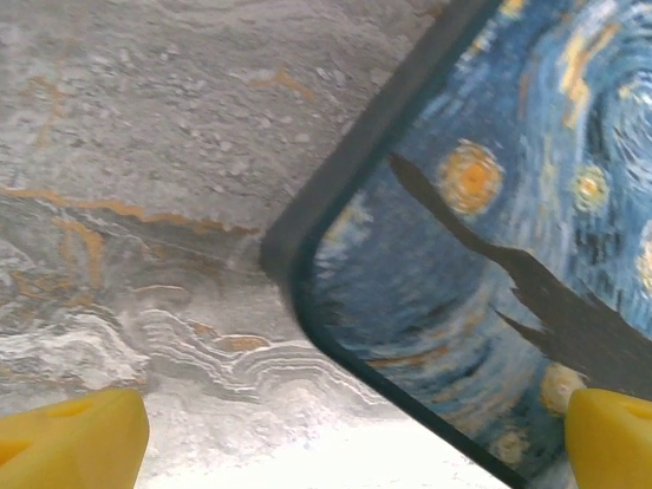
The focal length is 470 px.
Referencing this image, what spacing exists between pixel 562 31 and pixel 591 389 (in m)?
0.069

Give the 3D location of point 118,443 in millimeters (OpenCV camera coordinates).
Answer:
(-38, 37, 86)

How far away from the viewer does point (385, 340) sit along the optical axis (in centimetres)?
8.3

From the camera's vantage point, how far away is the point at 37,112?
13.3 centimetres

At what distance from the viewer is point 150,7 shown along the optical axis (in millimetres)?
139

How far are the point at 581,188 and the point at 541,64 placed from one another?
0.083 feet

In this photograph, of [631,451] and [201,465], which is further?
[201,465]

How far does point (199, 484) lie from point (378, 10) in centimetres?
16.7

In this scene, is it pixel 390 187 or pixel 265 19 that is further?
pixel 265 19

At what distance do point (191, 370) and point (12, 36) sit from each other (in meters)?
0.108

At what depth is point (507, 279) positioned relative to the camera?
0.087m

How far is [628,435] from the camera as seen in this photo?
70 mm

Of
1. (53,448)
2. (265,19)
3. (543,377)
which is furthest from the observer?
(265,19)

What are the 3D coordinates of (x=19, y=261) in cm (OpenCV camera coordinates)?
(-8.7, 0.5, 13.4)

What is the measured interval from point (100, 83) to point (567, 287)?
0.135 meters

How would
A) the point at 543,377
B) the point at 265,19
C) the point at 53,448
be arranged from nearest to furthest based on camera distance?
the point at 53,448 → the point at 543,377 → the point at 265,19

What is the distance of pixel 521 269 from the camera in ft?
0.287

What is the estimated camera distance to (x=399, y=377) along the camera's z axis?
84mm

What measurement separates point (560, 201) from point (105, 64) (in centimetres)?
12.8

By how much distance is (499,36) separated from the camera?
83mm

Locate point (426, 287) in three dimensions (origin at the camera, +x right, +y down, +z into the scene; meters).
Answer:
(0.019, 0.008, 0.084)

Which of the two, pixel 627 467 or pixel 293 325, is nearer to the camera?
pixel 627 467

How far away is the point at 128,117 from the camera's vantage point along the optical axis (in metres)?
0.139
